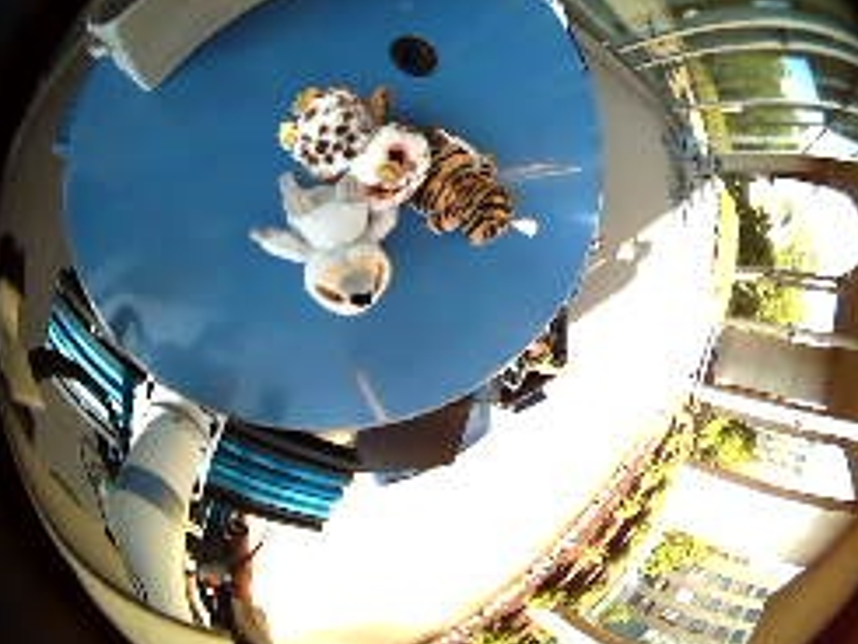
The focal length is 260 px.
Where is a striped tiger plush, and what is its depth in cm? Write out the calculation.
Location: (464, 194)
Opposite edges: (456, 229), (490, 160)
Apparent span = sqrt((490 - 456)^2 + (229 - 160)^2) = 77 px
Physical span: about 9.8 cm
Depth = focal length * physical span / apparent span = 260 * 9.8 / 77 = 33.1 cm
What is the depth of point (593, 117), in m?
0.55
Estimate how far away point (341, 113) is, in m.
0.20
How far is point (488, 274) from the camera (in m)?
0.43
